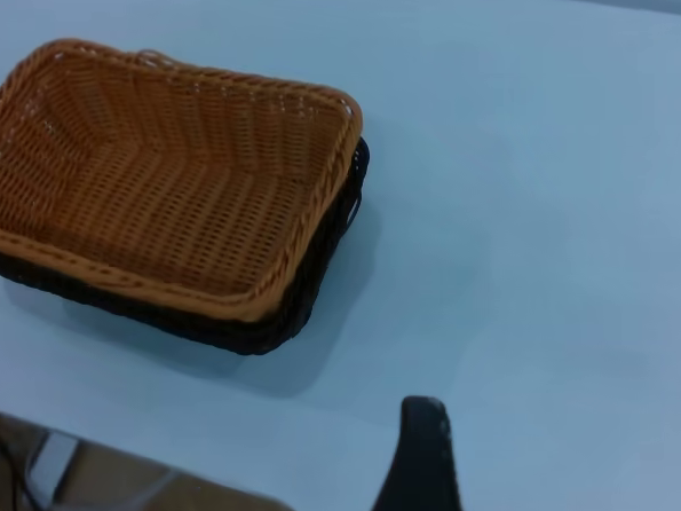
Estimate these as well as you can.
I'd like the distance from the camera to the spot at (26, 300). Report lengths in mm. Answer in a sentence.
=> I'd say 624 mm.
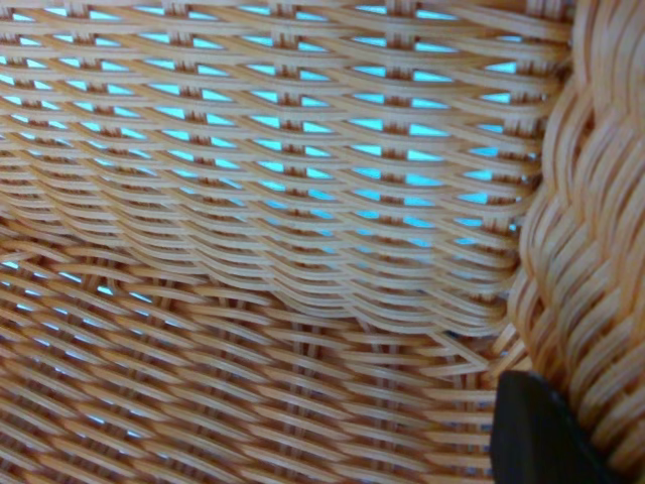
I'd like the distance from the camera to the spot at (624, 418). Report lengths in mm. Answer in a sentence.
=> I'd say 101 mm.
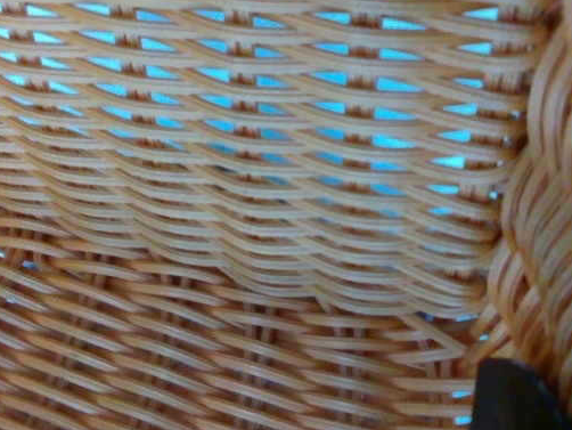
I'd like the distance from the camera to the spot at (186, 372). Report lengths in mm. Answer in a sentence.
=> I'd say 185 mm.
